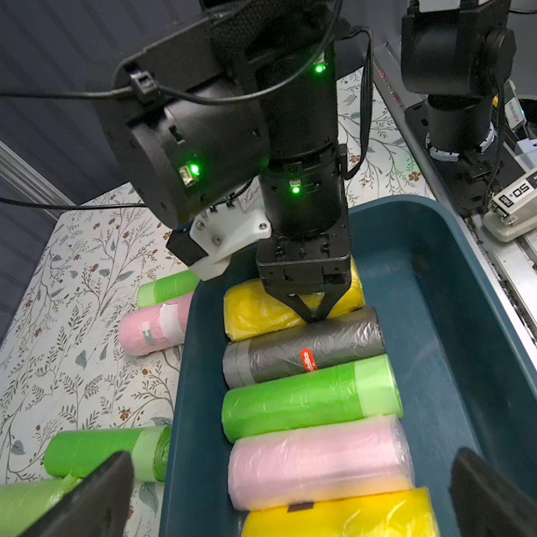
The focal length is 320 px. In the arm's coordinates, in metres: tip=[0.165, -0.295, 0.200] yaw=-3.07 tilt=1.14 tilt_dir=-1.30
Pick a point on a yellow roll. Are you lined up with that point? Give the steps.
Yellow roll: at (373, 531)
Spot straight below the gripper: (380, 500)
Gap right in the picture ≈ -0.005 m
Gap up in the picture ≈ -0.015 m
Picture right, in the arm's axes = (cos(yaw), sin(yaw)) = (cos(-3.07), sin(-3.07)) = (-0.997, -0.072)
Picture up, in the arm's axes = (-sin(yaw), cos(yaw)) = (0.072, -0.997)
Move = gap right × picture right + gap up × picture up = -0.005 × (-0.997, -0.072) + (-0.015) × (0.072, -0.997) = (0.004, 0.015) m
New position = tip + move = (0.165, -0.295) + (0.004, 0.015) = (0.169, -0.280) m
Length of the move = √(0.004² + 0.015²) = 0.016 m
Lined up (within 0.02 m)? 0.016 < 0.02, so yes
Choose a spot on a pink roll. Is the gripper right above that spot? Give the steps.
Pink roll: at (338, 460)
Spot straight below the gripper: (380, 500)
Gap right in the picture ≈ -0.022 m
Gap up in the picture ≈ 0.021 m
Picture right, in the arm's axes = (cos(yaw), sin(yaw)) = (cos(-3.07), sin(-3.07)) = (-0.997, -0.072)
Picture up, in the arm's axes = (-sin(yaw), cos(yaw)) = (0.072, -0.997)
Move = gap right × picture right + gap up × picture up = -0.022 × (-0.997, -0.072) + 0.021 × (0.072, -0.997) = (0.023, -0.019) m
New position = tip + move = (0.165, -0.295) + (0.023, -0.019) = (0.188, -0.314) m
Length of the move = √(0.023² + (-0.019)²) = 0.030 m
Lined up (within 0.02 m)? 0.030 ≥ 0.02, so no
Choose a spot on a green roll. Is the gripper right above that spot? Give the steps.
Green roll: at (345, 392)
Spot straight below the gripper: (380, 500)
Gap right in the picture ≈ -0.014 m
Gap up in the picture ≈ 0.064 m
Picture right, in the arm's axes = (cos(yaw), sin(yaw)) = (cos(-3.07), sin(-3.07)) = (-0.997, -0.072)
Picture up, in the arm's axes = (-sin(yaw), cos(yaw)) = (0.072, -0.997)
Move = gap right × picture right + gap up × picture up = -0.014 × (-0.997, -0.072) + 0.064 × (0.072, -0.997) = (0.019, -0.063) m
New position = tip + move = (0.165, -0.295) + (0.019, -0.063) = (0.184, -0.358) m
Length of the move = √(0.019² + (-0.063)²) = 0.066 m
Lined up (within 0.02 m)? 0.066 ≥ 0.02, so no
